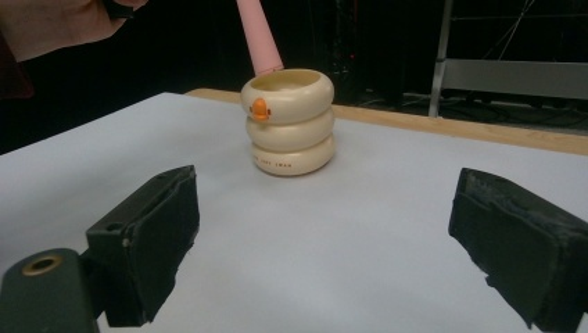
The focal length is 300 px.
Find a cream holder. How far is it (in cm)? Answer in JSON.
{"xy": [286, 97], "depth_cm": 29.3}
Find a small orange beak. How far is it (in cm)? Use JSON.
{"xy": [260, 111], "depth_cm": 29.7}
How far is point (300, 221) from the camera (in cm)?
27.9
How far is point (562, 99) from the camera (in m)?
1.673
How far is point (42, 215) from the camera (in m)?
0.328
